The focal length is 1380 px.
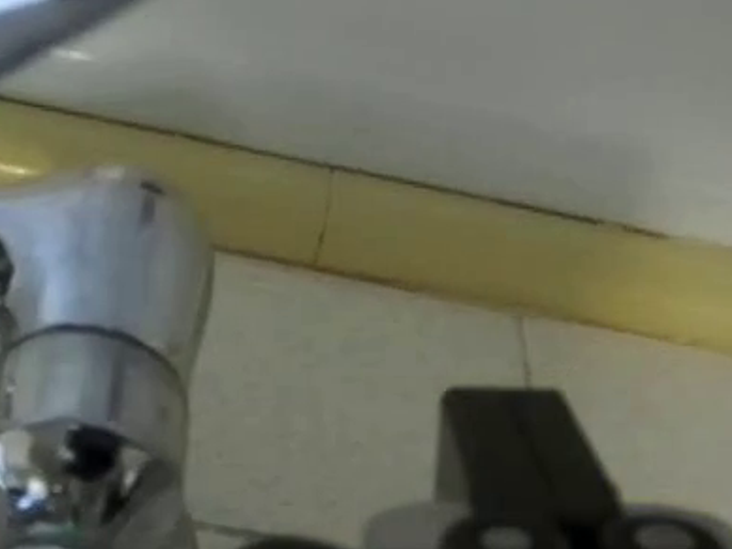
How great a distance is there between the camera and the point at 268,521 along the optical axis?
301mm

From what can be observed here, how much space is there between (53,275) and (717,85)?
214 mm

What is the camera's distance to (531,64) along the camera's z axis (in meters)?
0.348

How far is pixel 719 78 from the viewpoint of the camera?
352 mm

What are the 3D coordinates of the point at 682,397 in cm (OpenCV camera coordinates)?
(8.3, 3.3, 37.2)

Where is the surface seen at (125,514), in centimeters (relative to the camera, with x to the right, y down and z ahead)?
(-3.1, 3.1, 17.5)

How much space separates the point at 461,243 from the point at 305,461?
3.29 inches

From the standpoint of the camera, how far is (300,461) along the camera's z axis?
12.47 inches

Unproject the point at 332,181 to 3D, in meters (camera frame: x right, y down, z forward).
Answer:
(-0.009, -0.024, 0.362)

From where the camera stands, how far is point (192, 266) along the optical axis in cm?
20.6

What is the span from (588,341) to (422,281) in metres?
0.048

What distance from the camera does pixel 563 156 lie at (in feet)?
1.198

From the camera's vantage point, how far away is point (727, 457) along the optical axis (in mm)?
359

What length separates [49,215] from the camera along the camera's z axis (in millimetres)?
198

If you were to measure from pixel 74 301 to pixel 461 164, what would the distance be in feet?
0.625

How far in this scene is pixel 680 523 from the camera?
0.131m
